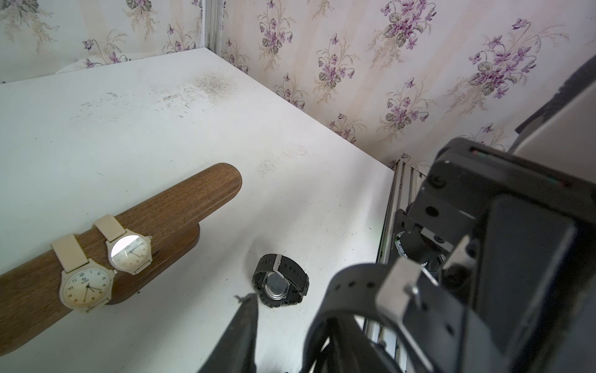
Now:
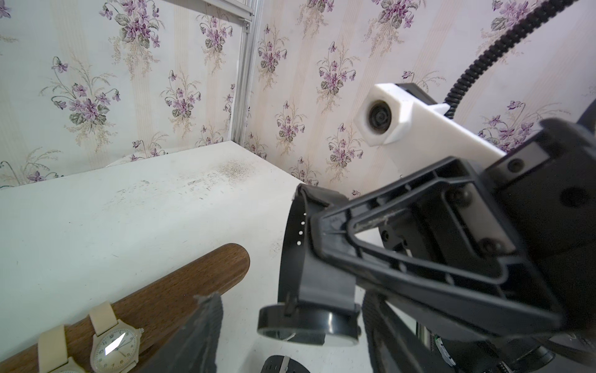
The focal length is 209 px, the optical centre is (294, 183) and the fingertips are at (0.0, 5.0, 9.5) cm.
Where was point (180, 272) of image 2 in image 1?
[175, 189]
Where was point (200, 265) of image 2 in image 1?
[195, 183]
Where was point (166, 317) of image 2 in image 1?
[170, 227]
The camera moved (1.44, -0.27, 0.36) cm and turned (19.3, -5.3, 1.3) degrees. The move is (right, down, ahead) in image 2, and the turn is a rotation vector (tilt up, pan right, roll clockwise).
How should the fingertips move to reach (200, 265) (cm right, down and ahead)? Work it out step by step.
Same point in image 1: (195, 183)
Lens distortion: small, but non-square pixels can throw off triangulation
Depth by eye ≈ 25.8 cm
Right of the camera ≈ -11.5 cm
Down from the camera ≈ 9.4 cm
From the fingertips = (right, down, depth) - fingertips = (-11.5, 9.4, 25.8) - (0.0, 5.0, 9.5) = (-11.5, 4.4, 16.3) cm
Between the fingers? no
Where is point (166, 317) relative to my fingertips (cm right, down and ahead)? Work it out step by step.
Same point in image 1: (170, 227)
Lens distortion: small
Without the rotation = (170, 227) rotated by (-19.3, 5.3, -1.3) degrees = (182, 308)
Parallax in x = 182 - 166 = 16 px
Pixels from centre = 182 - 294 = -112 px
Depth = (focal length * move right - pixels from centre * move ahead) / parallax = (209 * 1.44 - (-112) * 0.36) / 16 = (300.96 - (-40.32)) / 16 = 341.28 / 16 = 21.3 cm
Right of the camera ≈ -13.0 cm
Down from the camera ≈ 12.8 cm
From the fingertips = (right, down, depth) - fingertips = (-13.0, 12.8, 21.3) - (0.0, 5.0, 9.5) = (-13.0, 7.8, 11.8) cm
Between the fingers? no
